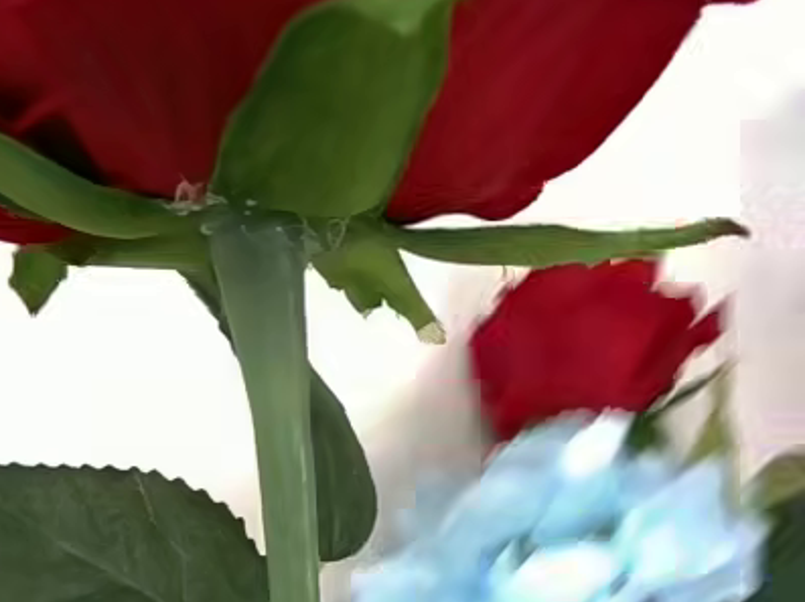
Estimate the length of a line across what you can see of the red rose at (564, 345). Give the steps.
Physical span ~ 8.6 cm
Endpoints: (474, 365), (716, 313)
Span in the image = sqrt((716 - 474)**2 + (365 - 313)**2) = 248 px
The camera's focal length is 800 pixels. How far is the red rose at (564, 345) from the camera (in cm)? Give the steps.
Depth = focal length * physical span / span in the image = 800 * 8.6 / 248 = 27.7 cm
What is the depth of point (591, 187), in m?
0.374
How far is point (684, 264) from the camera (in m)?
0.377
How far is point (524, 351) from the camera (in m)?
0.272
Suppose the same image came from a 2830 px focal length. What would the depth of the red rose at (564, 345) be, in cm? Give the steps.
Depth = focal length * physical span / span in the image = 2830 * 8.6 / 248 = 98.1 cm
